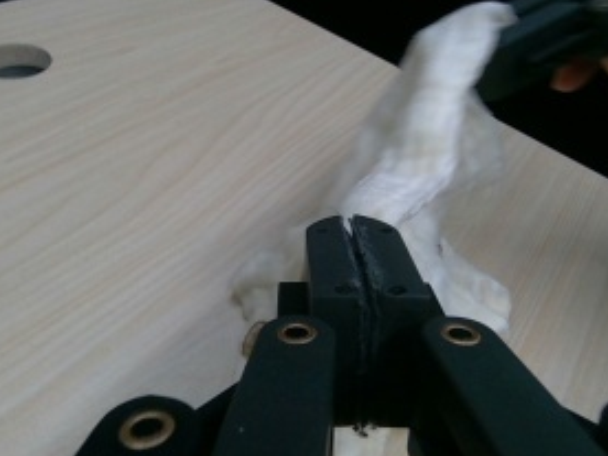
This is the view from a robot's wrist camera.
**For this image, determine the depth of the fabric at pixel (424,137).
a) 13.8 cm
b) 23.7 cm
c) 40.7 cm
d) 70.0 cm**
a) 13.8 cm

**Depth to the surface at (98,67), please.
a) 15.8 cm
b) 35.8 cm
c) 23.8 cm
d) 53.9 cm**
b) 35.8 cm

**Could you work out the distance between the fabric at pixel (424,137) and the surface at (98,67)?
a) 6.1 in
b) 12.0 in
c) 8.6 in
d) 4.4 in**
b) 12.0 in

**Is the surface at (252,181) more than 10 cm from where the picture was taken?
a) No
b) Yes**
b) Yes

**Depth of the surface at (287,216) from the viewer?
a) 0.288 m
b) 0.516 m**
a) 0.288 m

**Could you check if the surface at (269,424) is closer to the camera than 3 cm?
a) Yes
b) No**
b) No

